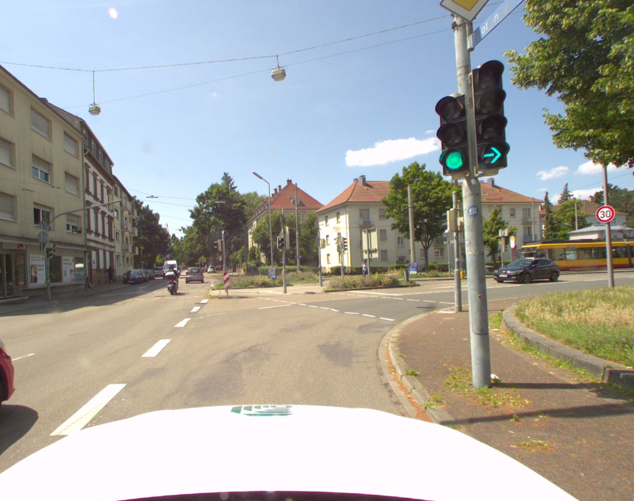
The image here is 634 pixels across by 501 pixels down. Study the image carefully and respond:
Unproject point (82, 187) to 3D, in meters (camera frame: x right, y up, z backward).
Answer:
(-18.89, 5.01, -27.78)

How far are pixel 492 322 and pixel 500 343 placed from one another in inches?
85.8

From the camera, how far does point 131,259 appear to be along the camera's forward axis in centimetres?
5250

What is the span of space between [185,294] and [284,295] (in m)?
5.94

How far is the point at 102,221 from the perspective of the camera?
35.0m

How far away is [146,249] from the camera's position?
67683 mm

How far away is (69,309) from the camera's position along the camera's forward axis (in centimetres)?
1369

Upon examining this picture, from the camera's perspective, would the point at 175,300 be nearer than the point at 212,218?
Yes

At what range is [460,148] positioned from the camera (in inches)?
170

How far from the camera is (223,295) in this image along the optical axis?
55.7ft

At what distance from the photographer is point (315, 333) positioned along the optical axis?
811 cm

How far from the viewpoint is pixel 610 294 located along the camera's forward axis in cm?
1152

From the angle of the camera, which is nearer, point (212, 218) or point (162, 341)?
point (162, 341)

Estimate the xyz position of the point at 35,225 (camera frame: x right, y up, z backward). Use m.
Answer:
(-17.58, 1.57, -21.00)

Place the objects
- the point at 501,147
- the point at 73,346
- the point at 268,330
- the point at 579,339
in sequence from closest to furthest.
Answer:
the point at 501,147, the point at 579,339, the point at 73,346, the point at 268,330

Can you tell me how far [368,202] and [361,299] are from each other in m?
40.3

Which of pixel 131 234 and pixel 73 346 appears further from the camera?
pixel 131 234

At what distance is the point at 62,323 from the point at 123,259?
40945 millimetres

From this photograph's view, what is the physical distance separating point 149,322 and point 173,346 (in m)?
3.49

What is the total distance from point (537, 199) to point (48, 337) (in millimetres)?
71431

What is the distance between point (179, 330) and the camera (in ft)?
27.9

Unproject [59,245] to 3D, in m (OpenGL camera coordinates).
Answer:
(-16.03, 0.34, -21.13)

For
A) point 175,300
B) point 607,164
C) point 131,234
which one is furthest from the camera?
point 131,234
